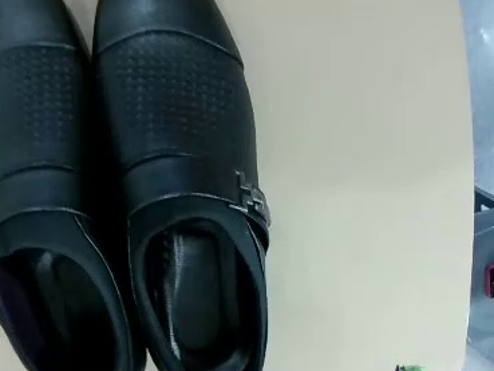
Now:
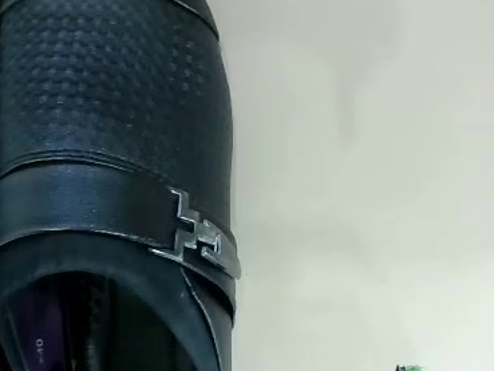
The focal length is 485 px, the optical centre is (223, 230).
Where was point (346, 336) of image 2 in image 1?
[330, 272]
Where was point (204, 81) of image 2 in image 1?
[239, 100]
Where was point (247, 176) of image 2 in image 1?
[259, 161]
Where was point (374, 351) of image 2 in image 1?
[350, 283]
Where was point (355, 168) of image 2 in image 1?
[332, 154]
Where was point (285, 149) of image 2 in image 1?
[285, 142]
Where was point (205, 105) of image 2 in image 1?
[241, 117]
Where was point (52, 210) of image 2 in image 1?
[173, 184]
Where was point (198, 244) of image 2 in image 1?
[253, 202]
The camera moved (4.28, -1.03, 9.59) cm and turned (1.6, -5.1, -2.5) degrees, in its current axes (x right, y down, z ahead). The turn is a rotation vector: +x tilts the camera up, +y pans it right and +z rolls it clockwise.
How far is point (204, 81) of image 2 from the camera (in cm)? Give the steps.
Same point in image 1: (239, 100)
Lens distortion: too large to triangulate
Depth: about 16.9 cm
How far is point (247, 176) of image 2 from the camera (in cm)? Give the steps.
Same point in image 1: (259, 161)
Lens distortion: small
Corrected for the turn = (259, 161) rotated by (-1.6, 5.1, 2.5) degrees = (305, 177)
Disparity in x = 305 - 247 = 58 px
Pixels from centre = 305 - 223 = 82 px
Depth = (focal length * move right - pixels from centre * move ahead) / disparity = (485 * 4.28 - 82 * 9.59) / 58 = (2075.8 - 786.38) / 58 = 1289.42 / 58 = 22.2 cm
